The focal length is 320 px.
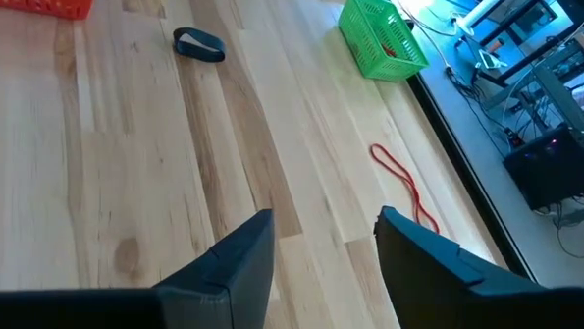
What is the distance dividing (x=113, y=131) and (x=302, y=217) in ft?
0.614

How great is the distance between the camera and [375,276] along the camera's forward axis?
32.5 cm

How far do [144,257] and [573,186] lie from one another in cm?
298.1

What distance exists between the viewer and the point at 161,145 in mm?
285

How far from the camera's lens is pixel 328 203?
34.3 cm

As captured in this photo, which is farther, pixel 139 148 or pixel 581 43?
pixel 581 43

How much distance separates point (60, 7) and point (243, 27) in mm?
202

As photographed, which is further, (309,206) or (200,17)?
(200,17)

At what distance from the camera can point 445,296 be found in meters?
0.063

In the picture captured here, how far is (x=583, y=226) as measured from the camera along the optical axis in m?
2.702

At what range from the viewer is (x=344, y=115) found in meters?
0.433

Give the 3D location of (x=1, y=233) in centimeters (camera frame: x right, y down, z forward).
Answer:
(-18.3, 4.3, 20.3)

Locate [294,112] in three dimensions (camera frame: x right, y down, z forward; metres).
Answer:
(0.004, -0.063, 0.389)

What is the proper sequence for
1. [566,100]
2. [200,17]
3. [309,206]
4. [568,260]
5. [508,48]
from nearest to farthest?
[309,206]
[200,17]
[568,260]
[566,100]
[508,48]

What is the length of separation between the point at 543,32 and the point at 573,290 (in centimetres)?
430.1

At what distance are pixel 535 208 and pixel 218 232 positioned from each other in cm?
294.0

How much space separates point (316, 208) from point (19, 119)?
0.853ft

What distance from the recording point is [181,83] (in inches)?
12.94

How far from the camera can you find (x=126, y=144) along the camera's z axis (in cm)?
27.0

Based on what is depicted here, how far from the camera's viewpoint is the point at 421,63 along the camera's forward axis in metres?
0.517

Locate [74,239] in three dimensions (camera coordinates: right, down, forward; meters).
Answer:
(-0.149, 0.051, 0.219)

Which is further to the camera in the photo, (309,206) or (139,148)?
(309,206)

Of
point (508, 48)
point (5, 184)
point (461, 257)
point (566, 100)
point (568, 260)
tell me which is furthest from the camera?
point (508, 48)
